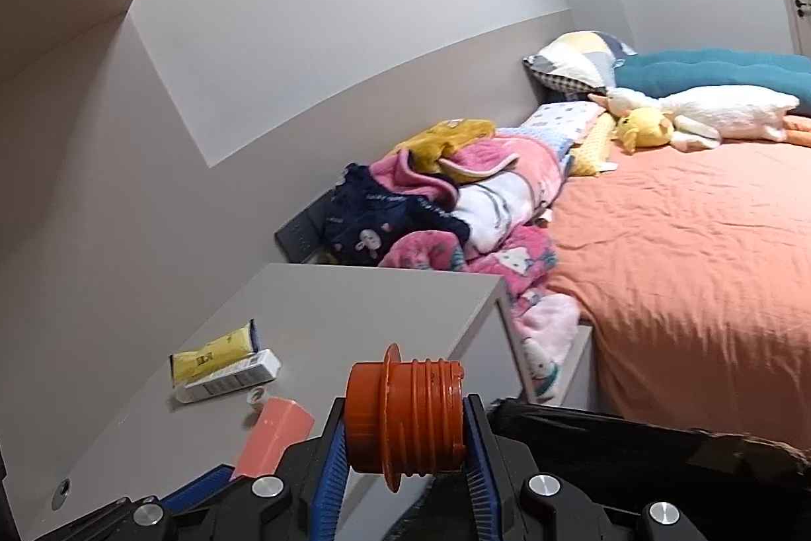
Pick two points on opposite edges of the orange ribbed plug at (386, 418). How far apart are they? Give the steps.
Real size: about 3.2 cm
Edge pixels: (342, 420), (463, 415)
Size in the image = sqrt((463 - 342)^2 + (420 - 415)^2) = 121 px
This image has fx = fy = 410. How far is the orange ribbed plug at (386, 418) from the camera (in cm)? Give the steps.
Depth = focal length * real size / size in the image = 410 * 3.2 / 121 = 10.8 cm
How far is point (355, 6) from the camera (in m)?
0.798
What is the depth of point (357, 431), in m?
0.105
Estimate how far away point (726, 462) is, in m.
0.261
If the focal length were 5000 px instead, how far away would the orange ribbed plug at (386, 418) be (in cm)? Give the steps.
Depth = focal length * real size / size in the image = 5000 * 3.2 / 121 = 132.2 cm
